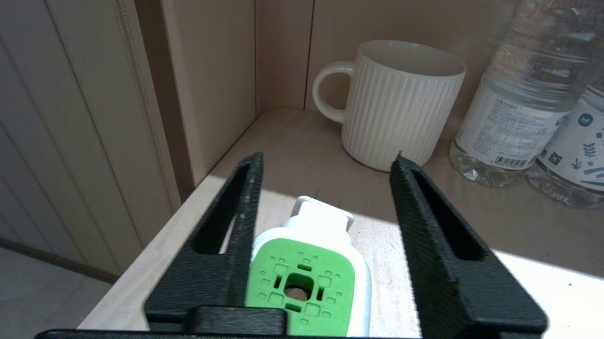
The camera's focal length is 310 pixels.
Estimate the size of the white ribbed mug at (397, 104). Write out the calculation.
Physical size ≈ 12.3 cm
Edge pixels: (319, 71), (444, 124)
Size in pixels = √((444 - 319)² + (124 - 71)²) = 136 px
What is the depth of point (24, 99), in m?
0.589
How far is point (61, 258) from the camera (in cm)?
103.6
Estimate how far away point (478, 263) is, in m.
0.080
